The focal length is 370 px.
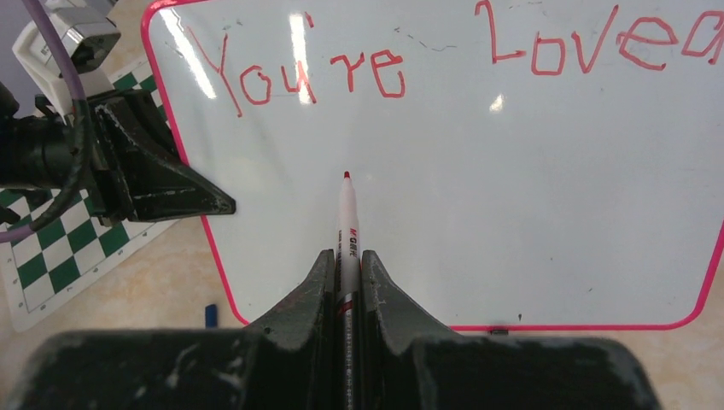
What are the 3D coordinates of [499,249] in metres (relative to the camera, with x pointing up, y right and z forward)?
(-0.034, 0.112, 0.301)

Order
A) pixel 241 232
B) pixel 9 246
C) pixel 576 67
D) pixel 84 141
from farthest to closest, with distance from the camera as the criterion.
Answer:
pixel 9 246, pixel 241 232, pixel 84 141, pixel 576 67

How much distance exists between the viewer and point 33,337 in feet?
1.45

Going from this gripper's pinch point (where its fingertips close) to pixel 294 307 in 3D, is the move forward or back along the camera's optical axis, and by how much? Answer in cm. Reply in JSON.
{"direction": "back", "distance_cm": 6.4}

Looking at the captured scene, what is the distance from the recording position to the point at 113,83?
605 millimetres

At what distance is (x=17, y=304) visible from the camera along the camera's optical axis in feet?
1.52

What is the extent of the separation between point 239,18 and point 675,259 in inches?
14.56

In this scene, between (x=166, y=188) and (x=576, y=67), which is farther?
(x=166, y=188)

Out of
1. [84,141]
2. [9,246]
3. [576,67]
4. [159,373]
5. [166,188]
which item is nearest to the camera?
[159,373]

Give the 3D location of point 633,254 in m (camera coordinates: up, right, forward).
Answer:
(-0.037, 0.211, 0.284)

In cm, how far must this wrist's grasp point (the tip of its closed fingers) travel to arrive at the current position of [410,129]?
14.9

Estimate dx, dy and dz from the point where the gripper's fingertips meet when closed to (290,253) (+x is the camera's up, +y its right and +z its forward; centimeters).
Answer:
(-2.0, -6.1, 18.3)

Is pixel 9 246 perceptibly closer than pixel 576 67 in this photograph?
No

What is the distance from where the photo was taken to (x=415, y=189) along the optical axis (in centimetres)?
28.9

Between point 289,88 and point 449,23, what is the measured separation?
0.12 meters

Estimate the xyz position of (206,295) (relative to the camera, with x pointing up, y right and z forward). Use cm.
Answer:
(-10.1, -18.1, 42.4)

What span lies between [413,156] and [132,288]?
384mm

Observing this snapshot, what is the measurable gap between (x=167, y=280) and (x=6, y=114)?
23.0cm

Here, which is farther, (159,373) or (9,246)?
(9,246)

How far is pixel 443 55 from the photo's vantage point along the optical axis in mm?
246

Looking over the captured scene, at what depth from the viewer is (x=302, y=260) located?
33.3 centimetres

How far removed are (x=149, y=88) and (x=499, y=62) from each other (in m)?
0.56

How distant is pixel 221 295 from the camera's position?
421 mm

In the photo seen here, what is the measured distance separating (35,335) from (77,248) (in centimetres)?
11.0

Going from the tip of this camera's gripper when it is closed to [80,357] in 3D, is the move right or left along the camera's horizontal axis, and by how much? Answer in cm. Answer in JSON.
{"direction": "left", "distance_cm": 2.0}

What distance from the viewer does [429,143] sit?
0.27 m

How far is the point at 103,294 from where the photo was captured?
0.45 meters
